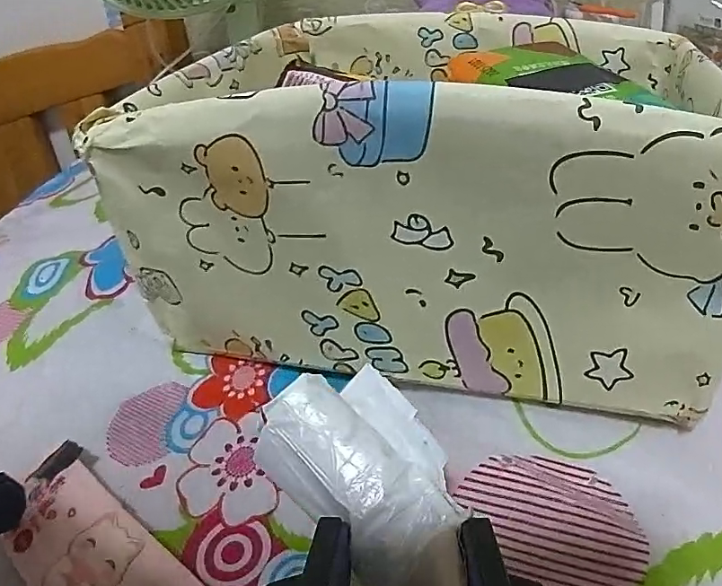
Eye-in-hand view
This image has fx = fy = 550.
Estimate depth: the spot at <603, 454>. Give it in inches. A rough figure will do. About 6 in.
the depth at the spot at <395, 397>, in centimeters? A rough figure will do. Depth: 13 cm.
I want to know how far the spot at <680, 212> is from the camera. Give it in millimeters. It's about 109 mm away.
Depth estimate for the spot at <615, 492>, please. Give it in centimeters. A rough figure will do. The spot at <615, 492> sits about 13 cm away.
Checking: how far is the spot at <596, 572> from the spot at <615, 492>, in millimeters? They're about 26 mm apart.
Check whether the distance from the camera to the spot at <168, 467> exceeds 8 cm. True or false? True.
